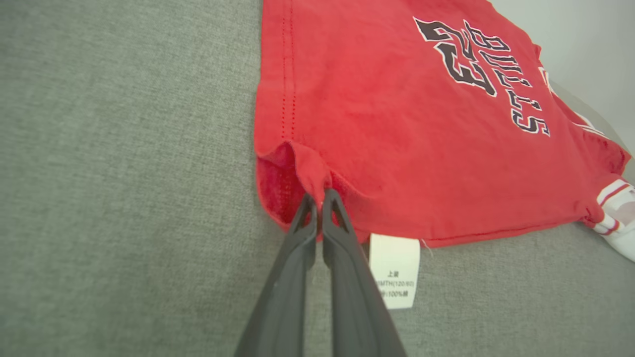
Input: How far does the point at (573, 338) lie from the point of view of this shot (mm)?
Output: Roughly 154 millimetres.
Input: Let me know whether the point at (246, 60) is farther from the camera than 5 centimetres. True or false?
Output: True.
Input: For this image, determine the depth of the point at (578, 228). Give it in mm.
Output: Roughly 189 millimetres.
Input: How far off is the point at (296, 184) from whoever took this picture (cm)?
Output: Roughly 11.0 centimetres.
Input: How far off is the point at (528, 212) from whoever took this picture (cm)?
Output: Roughly 16.5 centimetres.
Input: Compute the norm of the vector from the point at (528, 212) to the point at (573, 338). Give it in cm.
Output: Roughly 9.4 centimetres.
